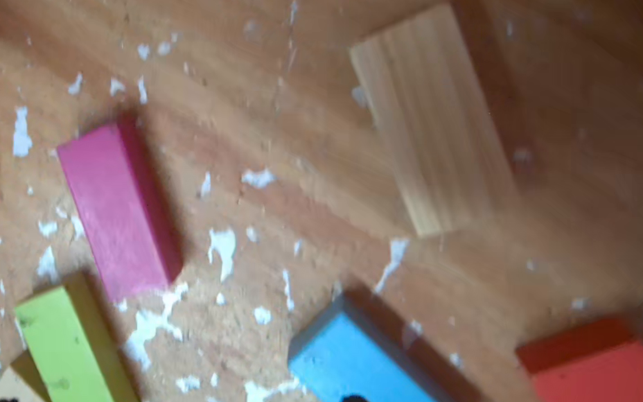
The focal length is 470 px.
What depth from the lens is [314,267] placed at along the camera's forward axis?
0.181 m

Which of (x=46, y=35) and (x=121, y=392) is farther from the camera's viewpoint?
(x=121, y=392)

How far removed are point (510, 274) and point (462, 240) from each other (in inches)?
0.68

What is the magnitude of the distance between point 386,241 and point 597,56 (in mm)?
80

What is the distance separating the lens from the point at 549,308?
0.182 m

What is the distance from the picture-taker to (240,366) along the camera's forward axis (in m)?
0.191

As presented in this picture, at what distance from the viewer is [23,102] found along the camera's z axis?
0.168m

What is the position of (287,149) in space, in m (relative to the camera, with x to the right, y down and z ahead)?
(-0.013, -0.018, 0.172)

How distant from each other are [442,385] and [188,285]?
0.315 ft

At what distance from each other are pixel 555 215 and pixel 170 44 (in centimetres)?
13.8

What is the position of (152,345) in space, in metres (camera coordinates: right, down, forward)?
(-0.071, 0.057, 0.191)

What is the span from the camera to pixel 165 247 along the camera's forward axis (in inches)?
6.69

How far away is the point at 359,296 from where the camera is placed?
18.3 centimetres

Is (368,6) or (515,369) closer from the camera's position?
(368,6)

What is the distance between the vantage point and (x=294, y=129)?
171mm

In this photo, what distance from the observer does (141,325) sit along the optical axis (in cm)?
18.9

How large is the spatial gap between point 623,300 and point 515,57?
77mm

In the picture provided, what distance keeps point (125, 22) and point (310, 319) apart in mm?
127

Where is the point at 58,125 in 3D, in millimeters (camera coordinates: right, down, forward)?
(-107, -29, 170)

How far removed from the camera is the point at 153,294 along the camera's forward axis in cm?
18.6

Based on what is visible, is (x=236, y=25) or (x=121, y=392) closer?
(x=236, y=25)
